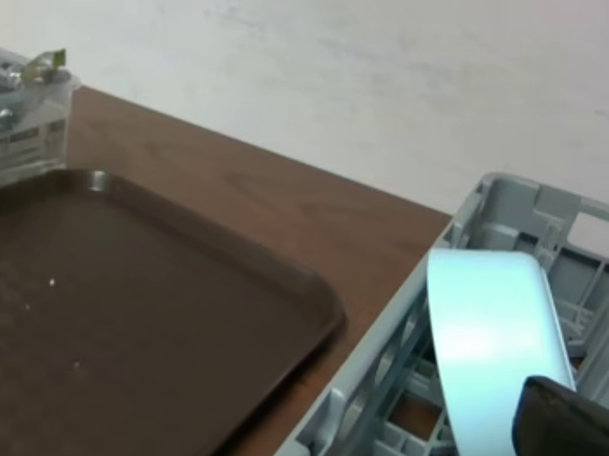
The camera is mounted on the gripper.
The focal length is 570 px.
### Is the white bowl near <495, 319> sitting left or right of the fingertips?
right

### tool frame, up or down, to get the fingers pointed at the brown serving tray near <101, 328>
down

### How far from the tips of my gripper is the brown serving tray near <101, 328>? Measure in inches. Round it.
11 in

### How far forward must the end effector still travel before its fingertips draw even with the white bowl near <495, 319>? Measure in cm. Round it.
13 cm

